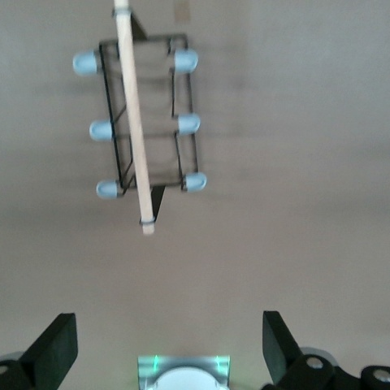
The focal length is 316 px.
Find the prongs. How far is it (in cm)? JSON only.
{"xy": [186, 61], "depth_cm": 34.3}
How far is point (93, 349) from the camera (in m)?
0.64
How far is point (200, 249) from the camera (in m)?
0.57
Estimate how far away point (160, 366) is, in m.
0.66
